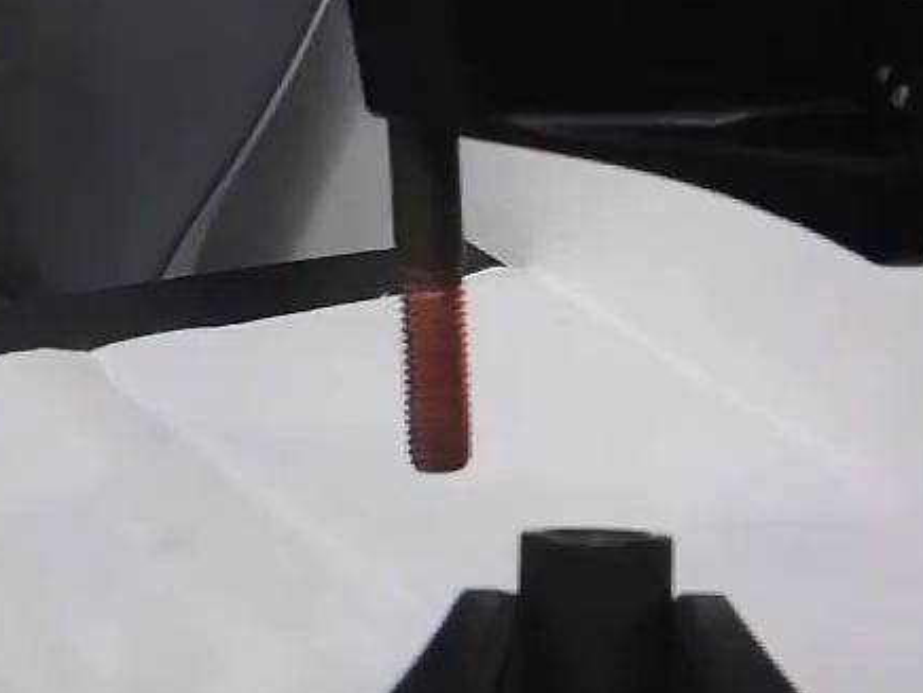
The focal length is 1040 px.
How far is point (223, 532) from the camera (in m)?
0.486
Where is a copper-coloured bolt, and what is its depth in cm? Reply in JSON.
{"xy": [426, 179], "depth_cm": 13.3}
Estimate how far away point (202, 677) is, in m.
0.410
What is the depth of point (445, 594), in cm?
49.7
